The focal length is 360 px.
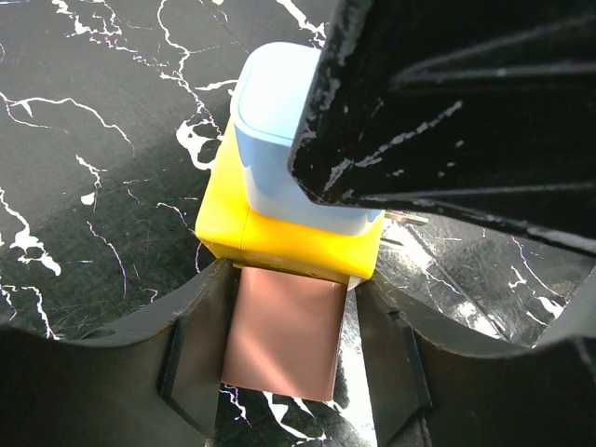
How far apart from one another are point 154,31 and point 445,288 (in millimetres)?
208

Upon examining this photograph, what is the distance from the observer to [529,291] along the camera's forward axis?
190 mm

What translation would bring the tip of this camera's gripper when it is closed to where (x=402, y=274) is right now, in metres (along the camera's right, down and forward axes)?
(0.054, 0.004, 0.032)

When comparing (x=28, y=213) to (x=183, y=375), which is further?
(x=28, y=213)

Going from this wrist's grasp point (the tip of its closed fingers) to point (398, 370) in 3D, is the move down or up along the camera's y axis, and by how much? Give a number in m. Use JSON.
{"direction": "down", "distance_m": 0.017}

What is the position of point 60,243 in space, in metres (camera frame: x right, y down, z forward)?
(-0.107, 0.007, 0.160)

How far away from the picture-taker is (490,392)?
53 millimetres

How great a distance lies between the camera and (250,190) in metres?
0.10

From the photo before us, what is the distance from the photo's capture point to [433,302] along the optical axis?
18.0cm

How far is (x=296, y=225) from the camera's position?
114mm

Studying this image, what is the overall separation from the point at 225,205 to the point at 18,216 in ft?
0.37

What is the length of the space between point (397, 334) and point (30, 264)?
15.6cm

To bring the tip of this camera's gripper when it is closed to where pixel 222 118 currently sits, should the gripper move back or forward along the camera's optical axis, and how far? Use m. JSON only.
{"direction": "forward", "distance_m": 0.040}

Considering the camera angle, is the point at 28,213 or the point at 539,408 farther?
the point at 28,213

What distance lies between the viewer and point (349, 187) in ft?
0.22

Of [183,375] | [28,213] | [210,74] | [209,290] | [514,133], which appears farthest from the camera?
[210,74]

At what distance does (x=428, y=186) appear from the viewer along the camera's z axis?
0.186 ft

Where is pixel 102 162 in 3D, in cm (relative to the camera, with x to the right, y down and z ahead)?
(-9.4, -3.1, 17.3)

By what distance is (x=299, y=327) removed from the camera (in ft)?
0.42

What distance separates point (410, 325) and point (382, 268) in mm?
96

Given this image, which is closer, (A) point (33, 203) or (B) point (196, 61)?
(A) point (33, 203)

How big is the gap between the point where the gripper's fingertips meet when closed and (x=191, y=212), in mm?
61

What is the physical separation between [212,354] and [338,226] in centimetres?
5.6

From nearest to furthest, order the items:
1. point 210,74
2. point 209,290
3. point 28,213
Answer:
point 209,290, point 28,213, point 210,74

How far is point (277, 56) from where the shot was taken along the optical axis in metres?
0.08

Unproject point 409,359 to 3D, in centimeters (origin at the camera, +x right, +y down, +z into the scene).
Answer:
(2.5, 3.1, 8.3)

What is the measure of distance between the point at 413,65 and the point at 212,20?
0.20m
